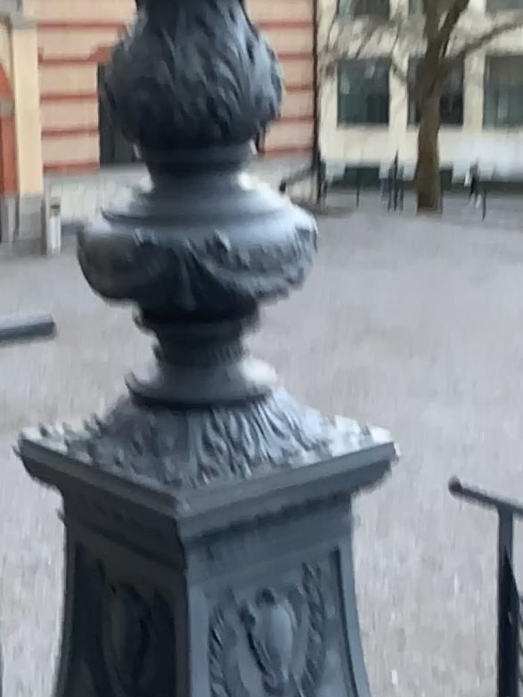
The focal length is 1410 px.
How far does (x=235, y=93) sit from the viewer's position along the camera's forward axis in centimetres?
213

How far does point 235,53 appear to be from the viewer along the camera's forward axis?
7.02 feet

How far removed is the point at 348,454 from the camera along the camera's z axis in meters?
2.29

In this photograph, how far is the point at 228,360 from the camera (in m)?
2.26

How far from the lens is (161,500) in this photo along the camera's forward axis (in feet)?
6.97

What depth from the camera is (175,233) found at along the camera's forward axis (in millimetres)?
2147

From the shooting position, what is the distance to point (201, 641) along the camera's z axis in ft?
7.36

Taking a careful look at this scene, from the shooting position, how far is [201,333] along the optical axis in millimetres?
2205
